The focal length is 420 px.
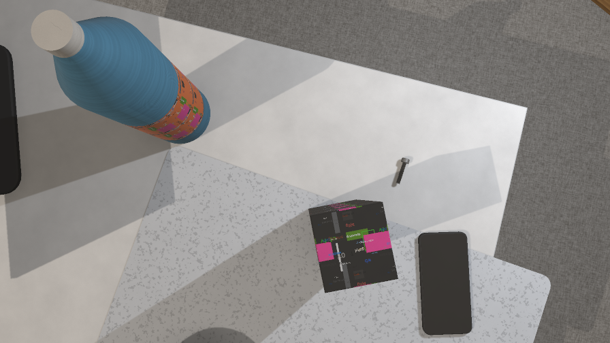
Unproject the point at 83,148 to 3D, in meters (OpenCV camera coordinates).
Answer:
(-0.320, -0.033, 0.609)

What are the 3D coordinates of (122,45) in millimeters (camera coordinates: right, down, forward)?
(-153, -105, 352)

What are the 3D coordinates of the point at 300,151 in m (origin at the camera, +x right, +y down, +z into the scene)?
(-0.006, -0.029, 0.609)

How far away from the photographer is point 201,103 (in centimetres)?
55.8

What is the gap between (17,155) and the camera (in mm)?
601

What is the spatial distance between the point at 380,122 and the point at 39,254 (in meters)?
0.52

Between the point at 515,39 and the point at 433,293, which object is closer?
the point at 433,293

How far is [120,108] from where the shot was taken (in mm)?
377

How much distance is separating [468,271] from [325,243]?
11.64 inches

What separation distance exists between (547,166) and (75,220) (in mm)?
1327

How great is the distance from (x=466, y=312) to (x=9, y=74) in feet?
2.40

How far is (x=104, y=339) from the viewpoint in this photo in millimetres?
593

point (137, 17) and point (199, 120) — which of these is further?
point (137, 17)

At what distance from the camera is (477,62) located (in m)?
1.36

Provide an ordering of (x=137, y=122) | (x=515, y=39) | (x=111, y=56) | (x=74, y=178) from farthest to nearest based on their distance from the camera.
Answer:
(x=515, y=39) → (x=74, y=178) → (x=137, y=122) → (x=111, y=56)

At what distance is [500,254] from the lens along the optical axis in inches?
52.24

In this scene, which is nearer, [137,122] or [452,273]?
[137,122]

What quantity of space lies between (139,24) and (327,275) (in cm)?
46.8

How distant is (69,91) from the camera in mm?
365

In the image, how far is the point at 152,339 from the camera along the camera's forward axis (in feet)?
1.95

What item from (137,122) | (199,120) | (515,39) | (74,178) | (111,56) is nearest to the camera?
(111,56)

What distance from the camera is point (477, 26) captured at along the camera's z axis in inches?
53.86

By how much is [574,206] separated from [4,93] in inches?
58.90
